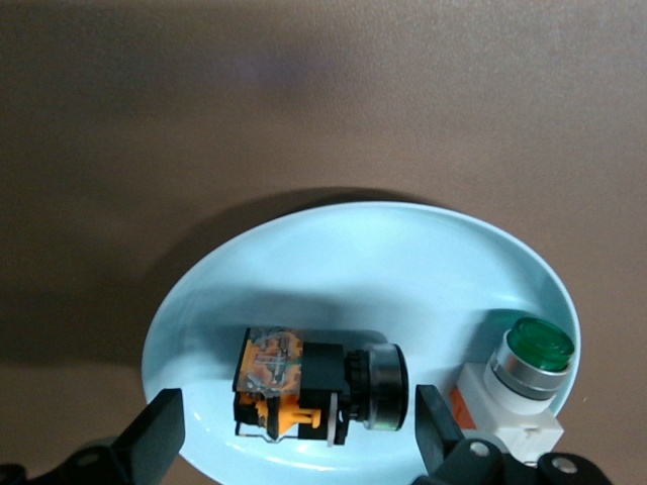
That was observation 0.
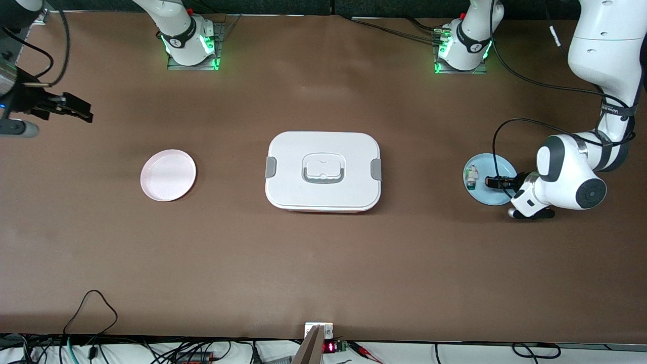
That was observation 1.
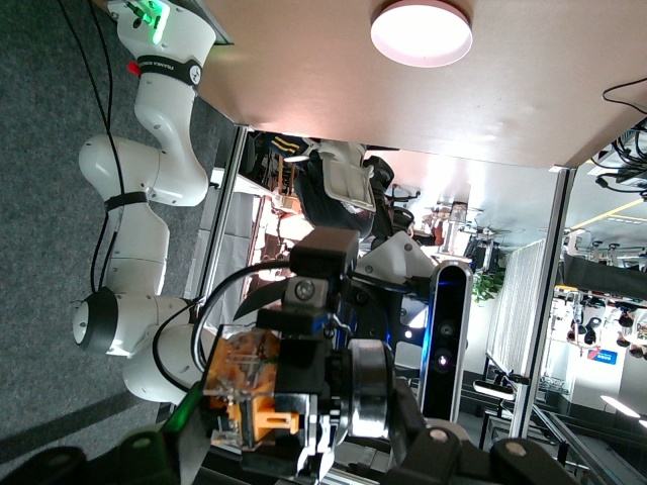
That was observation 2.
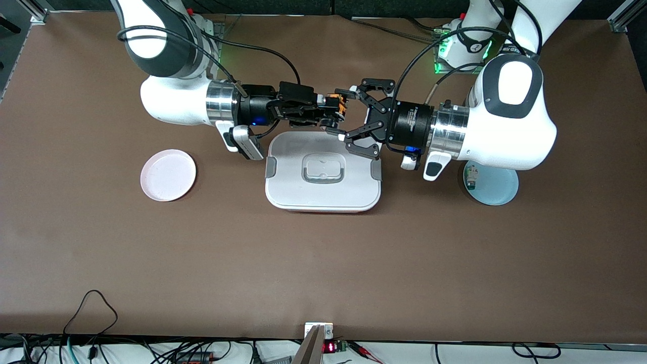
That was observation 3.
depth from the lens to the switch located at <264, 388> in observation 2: 5.2 in
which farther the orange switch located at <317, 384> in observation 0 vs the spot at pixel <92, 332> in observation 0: the spot at pixel <92, 332> in observation 0
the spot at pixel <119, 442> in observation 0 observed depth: 4.5 in
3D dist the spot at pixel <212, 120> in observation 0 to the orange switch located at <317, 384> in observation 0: 4.0 in
